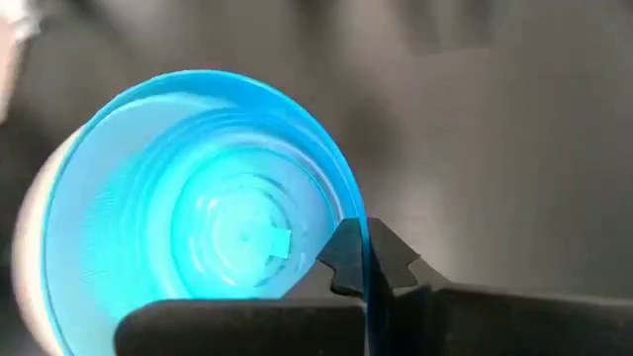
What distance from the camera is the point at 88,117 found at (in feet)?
1.230

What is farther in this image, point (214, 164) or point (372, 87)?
point (372, 87)

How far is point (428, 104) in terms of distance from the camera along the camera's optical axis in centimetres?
32.6

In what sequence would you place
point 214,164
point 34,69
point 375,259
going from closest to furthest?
point 375,259
point 214,164
point 34,69

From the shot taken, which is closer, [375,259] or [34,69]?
[375,259]

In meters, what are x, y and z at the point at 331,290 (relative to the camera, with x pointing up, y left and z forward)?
(-0.021, -0.003, 0.060)

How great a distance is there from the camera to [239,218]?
0.149 m

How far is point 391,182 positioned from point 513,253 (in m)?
0.116

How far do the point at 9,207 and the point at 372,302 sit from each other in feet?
1.448

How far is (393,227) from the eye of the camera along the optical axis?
0.285m

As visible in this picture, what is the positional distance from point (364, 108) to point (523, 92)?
0.159 metres

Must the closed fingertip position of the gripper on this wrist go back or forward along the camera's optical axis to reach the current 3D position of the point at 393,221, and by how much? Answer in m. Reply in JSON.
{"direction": "forward", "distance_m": 0.178}

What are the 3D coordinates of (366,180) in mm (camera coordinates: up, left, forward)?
(-1, -46, 305)

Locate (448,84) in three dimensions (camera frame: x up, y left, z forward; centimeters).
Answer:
(9.9, -13.6, 33.2)

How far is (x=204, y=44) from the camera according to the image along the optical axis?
39.1cm

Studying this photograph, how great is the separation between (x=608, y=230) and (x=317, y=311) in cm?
32.4

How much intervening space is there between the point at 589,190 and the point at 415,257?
0.286m

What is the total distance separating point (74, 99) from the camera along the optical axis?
387 mm

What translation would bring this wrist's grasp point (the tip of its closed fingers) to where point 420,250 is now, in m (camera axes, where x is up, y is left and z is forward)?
(-0.042, -0.078, 0.165)

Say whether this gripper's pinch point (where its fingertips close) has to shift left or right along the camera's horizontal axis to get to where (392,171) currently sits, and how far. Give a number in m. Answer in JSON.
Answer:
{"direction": "right", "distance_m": 0.060}

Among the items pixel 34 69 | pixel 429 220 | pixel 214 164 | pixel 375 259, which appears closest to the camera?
pixel 375 259

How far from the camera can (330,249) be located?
0.080 metres

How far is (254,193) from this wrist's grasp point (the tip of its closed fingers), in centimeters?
5.8

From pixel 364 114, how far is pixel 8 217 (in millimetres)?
398

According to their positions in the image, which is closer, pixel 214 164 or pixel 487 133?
pixel 214 164

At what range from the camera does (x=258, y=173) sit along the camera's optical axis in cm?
15.0

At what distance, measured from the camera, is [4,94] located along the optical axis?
0.403m
